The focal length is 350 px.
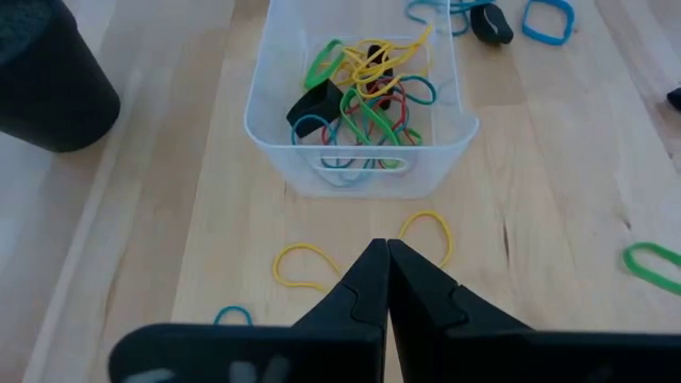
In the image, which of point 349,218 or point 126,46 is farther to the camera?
point 126,46

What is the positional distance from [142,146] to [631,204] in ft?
1.324

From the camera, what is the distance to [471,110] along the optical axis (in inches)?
11.85

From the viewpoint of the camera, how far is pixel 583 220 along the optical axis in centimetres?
25.1

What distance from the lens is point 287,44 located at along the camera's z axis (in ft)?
0.996

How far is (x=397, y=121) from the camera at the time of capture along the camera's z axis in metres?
0.285

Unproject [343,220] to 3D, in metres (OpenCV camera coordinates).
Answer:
(0.000, 0.019, 0.264)

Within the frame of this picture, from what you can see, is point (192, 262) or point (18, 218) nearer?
point (192, 262)

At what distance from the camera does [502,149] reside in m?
0.282

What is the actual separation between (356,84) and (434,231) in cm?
13.7

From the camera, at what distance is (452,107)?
0.992ft

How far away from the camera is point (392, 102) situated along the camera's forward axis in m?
0.307

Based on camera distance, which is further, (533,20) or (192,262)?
(533,20)

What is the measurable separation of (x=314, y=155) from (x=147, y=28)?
310 mm

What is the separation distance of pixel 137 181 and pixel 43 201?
3.23 inches

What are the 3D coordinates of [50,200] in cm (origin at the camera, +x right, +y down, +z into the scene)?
(-25.0, 0.4, 29.0)

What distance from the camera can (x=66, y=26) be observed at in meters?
0.256

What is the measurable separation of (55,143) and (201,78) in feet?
0.451

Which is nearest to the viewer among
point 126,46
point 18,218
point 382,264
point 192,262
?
point 382,264

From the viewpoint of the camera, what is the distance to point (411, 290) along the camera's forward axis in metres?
0.074

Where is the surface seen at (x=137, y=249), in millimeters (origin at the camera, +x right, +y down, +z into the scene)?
(-160, 42, 266)

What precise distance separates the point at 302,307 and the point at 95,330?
14.9 cm

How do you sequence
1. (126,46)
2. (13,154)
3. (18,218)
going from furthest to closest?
(126,46), (13,154), (18,218)
